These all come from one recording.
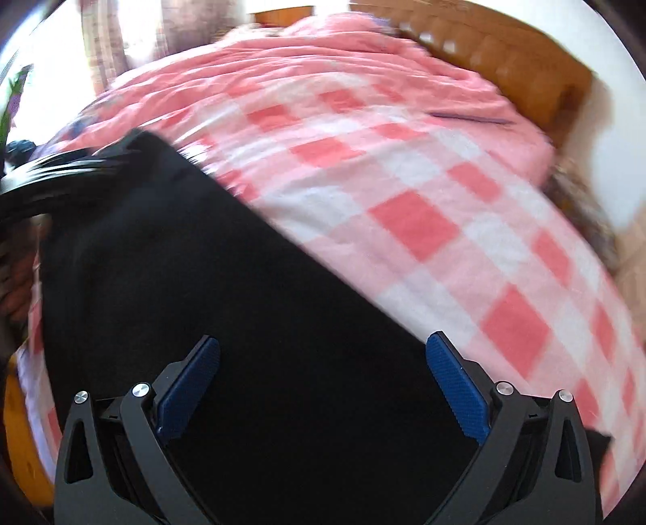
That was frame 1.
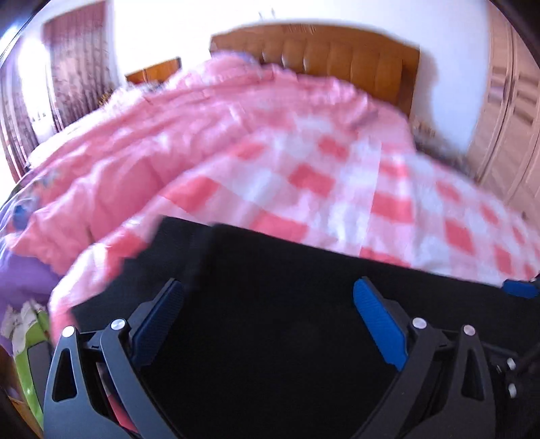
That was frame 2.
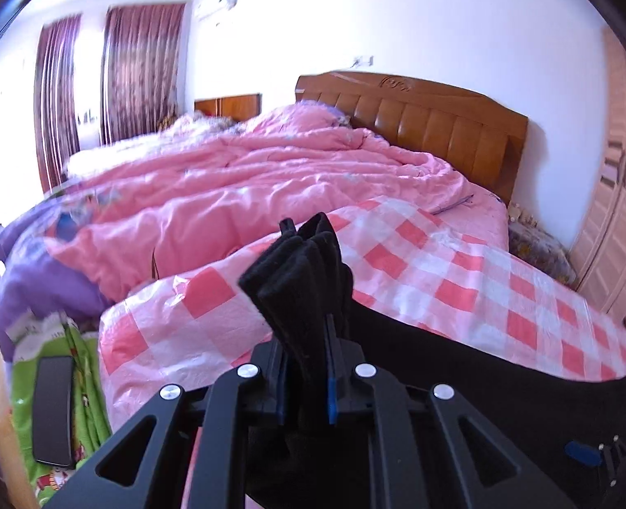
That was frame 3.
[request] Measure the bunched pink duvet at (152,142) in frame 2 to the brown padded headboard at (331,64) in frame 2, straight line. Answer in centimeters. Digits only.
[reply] 138.3
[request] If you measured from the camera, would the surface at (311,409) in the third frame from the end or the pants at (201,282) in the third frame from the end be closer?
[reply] surface at (311,409) in the third frame from the end
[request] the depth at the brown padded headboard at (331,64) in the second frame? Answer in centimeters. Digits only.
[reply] 110.3
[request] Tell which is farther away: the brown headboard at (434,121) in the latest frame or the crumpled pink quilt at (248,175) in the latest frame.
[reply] brown headboard
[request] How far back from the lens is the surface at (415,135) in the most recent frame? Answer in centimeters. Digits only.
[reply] 139.6
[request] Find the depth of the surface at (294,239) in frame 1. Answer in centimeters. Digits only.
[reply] 16.9
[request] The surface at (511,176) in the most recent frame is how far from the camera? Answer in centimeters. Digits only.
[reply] 117.2
